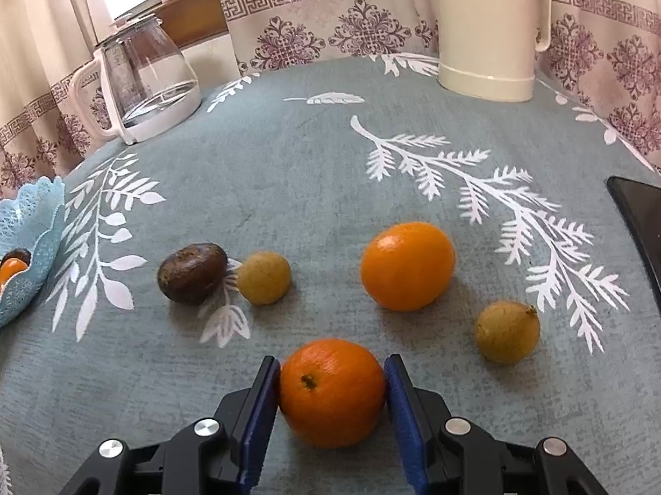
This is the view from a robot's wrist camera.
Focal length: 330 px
If this picture were projected onto a screen, which side would the dark round fruit located at <193, 273> be on for the audience in front: right or left?
1: right
2: left
=> 2
To set a sponge in the same half of the image as the dark round fruit located at <193, 273>, should the robot put it in the left or right half?
1: right
2: left
=> 2
If a portrait-mode effect kept the foreground crisp and blurred the background, which of the orange located at <333, 387> or the dark round fruit located at <193, 273> would end up blurrier?
1: the dark round fruit
2: the orange
=> 1
